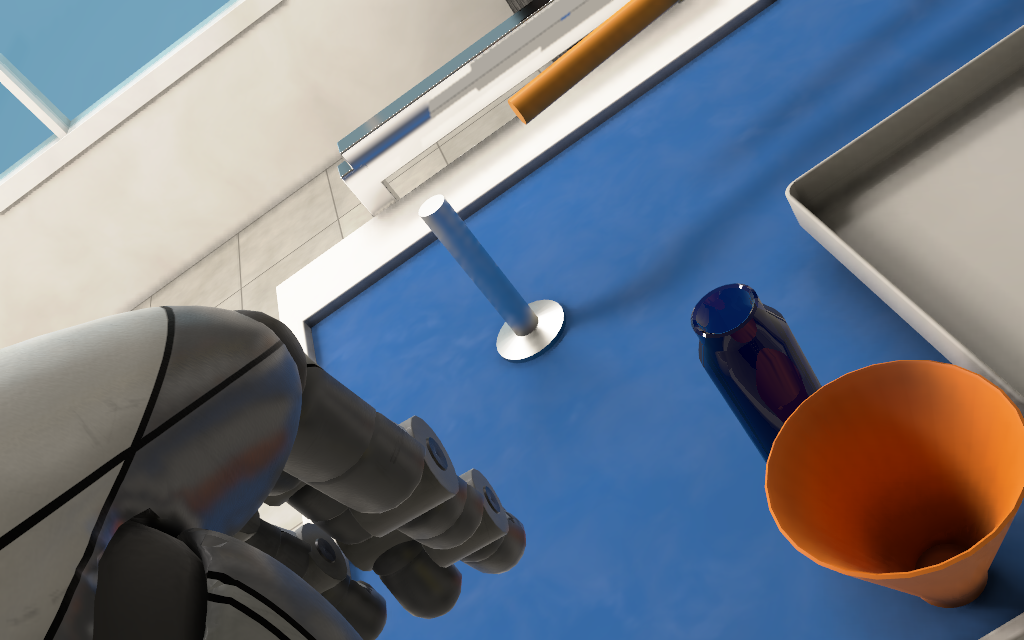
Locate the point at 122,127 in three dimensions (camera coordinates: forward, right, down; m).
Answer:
(3.203, -1.287, -0.636)

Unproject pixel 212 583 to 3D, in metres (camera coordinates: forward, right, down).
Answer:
(0.084, -0.026, 0.023)

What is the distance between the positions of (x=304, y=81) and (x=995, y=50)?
9.711ft

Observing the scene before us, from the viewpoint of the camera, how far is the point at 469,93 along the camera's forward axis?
94.0 centimetres

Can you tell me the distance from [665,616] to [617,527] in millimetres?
66

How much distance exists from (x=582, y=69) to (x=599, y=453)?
0.904 feet

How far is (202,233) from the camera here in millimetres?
3472

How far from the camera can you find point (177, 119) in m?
3.235

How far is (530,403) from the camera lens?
649 millimetres

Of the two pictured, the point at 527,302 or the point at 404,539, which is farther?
the point at 527,302

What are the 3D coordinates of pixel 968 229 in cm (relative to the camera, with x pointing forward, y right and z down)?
(51.6, 24.3, -4.8)

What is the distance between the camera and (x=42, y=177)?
3213 millimetres

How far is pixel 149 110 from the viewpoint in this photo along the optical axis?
319.6 centimetres

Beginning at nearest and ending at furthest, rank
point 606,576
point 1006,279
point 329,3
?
point 1006,279
point 606,576
point 329,3

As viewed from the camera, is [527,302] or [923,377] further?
[527,302]

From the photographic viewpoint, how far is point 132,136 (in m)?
3.227

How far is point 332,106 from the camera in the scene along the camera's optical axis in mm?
3346

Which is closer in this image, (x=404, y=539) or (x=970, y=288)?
(x=404, y=539)

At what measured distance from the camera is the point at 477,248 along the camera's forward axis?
0.642 meters

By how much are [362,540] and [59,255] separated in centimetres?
353.8

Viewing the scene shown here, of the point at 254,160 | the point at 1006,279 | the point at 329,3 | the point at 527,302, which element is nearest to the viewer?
the point at 1006,279

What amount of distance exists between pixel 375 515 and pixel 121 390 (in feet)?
0.292

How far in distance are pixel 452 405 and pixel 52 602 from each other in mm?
624
